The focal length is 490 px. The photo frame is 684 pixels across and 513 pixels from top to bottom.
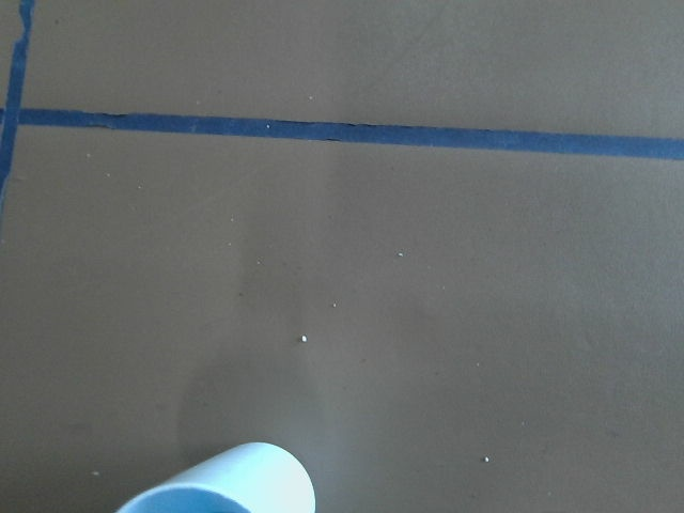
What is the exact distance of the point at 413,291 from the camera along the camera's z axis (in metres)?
0.251

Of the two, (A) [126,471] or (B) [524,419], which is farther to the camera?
(A) [126,471]

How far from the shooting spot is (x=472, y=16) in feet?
0.841

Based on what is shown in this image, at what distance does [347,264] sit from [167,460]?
14.1 centimetres

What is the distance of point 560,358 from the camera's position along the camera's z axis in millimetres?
241

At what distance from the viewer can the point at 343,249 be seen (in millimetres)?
257

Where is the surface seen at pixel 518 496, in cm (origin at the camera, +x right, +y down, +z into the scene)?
(8.5, 11.7, 23.9)

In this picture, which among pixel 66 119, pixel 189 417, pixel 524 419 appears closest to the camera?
pixel 524 419

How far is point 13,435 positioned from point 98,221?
0.419ft

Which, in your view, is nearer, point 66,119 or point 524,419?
point 524,419

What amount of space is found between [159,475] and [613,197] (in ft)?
0.893

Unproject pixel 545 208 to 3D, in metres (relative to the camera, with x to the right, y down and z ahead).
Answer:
(0.101, -0.023, 0.246)

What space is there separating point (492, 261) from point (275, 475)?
144 millimetres

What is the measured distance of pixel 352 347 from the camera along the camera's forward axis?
0.253 m

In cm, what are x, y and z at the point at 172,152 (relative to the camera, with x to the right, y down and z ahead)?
(-9.4, -5.7, 27.2)

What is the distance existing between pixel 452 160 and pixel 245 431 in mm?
176

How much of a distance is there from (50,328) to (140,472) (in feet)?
0.307

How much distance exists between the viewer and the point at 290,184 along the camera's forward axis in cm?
26.3

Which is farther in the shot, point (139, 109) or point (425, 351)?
point (139, 109)

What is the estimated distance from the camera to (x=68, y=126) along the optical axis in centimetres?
28.1

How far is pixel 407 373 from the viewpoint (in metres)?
0.249

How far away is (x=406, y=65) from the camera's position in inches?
10.19

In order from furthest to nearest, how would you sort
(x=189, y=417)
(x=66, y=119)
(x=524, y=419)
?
(x=66, y=119) > (x=189, y=417) > (x=524, y=419)
